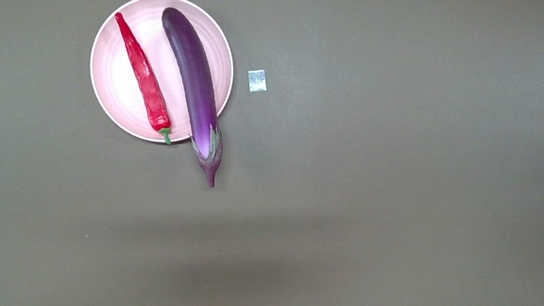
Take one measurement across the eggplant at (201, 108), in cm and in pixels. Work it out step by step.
Real span: about 21.6 cm
Edge pixels: (176, 10), (217, 169)
Apparent span = sqrt((217 - 176)^2 + (169 - 10)^2) = 164 px
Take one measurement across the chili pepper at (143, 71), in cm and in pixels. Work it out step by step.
Real span: about 16.5 cm
Edge pixels: (129, 27), (167, 144)
Apparent span = sqrt((167 - 129)^2 + (144 - 27)^2) = 123 px
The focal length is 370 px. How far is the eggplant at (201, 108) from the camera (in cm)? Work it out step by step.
Distance = focal length * real span / apparent span = 370 * 21.6 / 164 = 48.7 cm
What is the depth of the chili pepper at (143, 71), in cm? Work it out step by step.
Distance = focal length * real span / apparent span = 370 * 16.5 / 123 = 49.6 cm
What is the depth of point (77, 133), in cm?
53.9
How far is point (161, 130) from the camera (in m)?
0.516
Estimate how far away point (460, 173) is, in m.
0.557
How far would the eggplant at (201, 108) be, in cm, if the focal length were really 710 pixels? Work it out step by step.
Distance = focal length * real span / apparent span = 710 * 21.6 / 164 = 93.5 cm
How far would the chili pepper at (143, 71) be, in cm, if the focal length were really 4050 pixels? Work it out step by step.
Distance = focal length * real span / apparent span = 4050 * 16.5 / 123 = 543.3 cm
